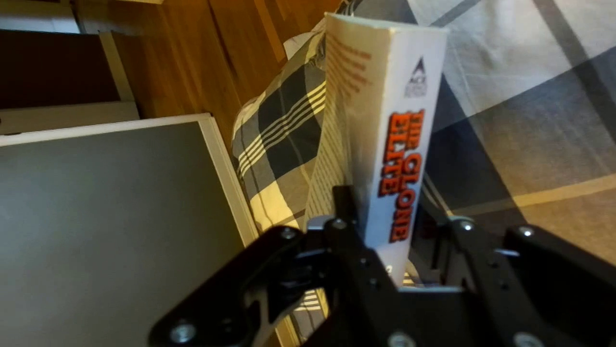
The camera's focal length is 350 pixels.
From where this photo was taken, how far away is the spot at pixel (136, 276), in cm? About 169.1 cm
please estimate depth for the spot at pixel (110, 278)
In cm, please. About 162.6 cm
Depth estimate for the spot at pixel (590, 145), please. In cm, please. About 23.0 cm
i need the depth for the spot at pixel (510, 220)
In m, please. About 0.288 m
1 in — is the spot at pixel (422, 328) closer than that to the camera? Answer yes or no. No
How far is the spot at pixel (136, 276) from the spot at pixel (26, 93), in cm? About 203.5 cm
